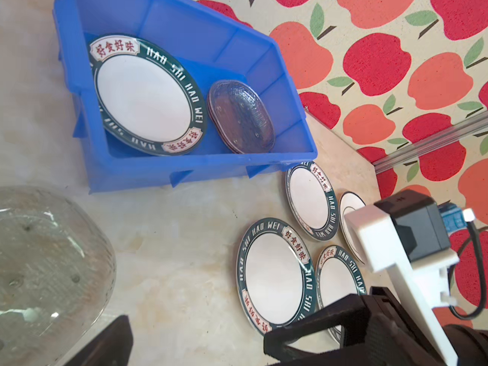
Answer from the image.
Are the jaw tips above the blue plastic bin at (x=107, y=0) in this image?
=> No.
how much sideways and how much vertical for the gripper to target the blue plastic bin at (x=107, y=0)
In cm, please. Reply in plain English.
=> The sideways and vertical offset from the gripper's axis to the blue plastic bin at (x=107, y=0) is 17.9 cm left and 13.7 cm up.
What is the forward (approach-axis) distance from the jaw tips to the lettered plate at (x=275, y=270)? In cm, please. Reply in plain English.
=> Looking down the gripper's axis, the fingertips are behind the lettered plate at (x=275, y=270) by 26.1 cm.
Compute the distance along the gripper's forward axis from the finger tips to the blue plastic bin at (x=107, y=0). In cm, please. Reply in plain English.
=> Moving straight along its axis, the tool tip reaches the level of the blue plastic bin at (x=107, y=0) after 32.6 cm.
